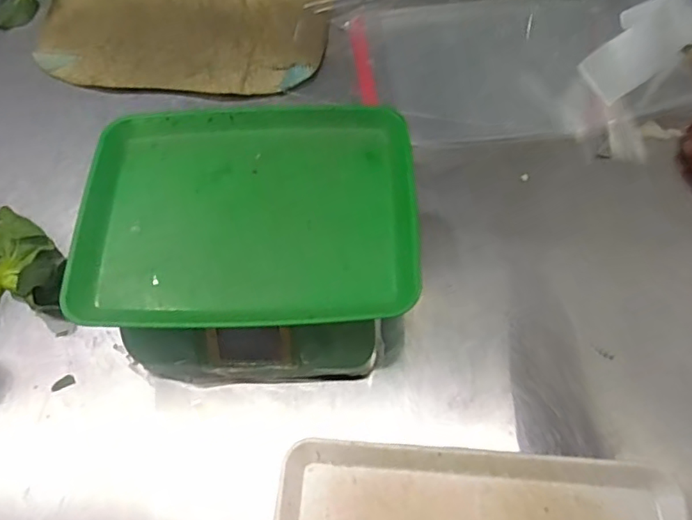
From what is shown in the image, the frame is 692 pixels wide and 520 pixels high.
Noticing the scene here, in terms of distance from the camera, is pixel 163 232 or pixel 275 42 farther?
pixel 275 42

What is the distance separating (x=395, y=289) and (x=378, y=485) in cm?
14.9

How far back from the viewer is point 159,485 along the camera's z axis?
1.591ft

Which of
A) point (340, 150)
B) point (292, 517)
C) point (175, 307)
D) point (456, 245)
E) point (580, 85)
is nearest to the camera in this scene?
point (292, 517)

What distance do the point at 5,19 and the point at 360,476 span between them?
77.7 cm

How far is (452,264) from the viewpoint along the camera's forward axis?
58.1 centimetres

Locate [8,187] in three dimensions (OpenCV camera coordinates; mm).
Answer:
(-399, -86, 651)

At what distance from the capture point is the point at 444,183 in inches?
24.33

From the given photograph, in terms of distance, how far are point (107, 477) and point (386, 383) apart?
0.263 m

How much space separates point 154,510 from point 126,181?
29.2 cm

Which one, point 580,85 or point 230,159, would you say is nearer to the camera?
point 230,159

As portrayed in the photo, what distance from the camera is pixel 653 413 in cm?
51.1

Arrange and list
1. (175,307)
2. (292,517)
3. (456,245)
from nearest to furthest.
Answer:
1. (292,517)
2. (175,307)
3. (456,245)

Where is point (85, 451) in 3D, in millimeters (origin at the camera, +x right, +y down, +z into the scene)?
(-237, 174, 503)

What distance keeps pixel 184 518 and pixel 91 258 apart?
236 mm

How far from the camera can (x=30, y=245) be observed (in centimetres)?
58.6

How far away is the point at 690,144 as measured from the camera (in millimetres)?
605

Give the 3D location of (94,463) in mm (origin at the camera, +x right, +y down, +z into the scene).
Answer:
(-227, 183, 497)

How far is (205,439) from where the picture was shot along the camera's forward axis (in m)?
0.505

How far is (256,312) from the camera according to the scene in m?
0.469

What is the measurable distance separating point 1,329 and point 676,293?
684 millimetres

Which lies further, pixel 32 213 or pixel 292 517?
pixel 32 213

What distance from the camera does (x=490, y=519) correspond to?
0.387 metres
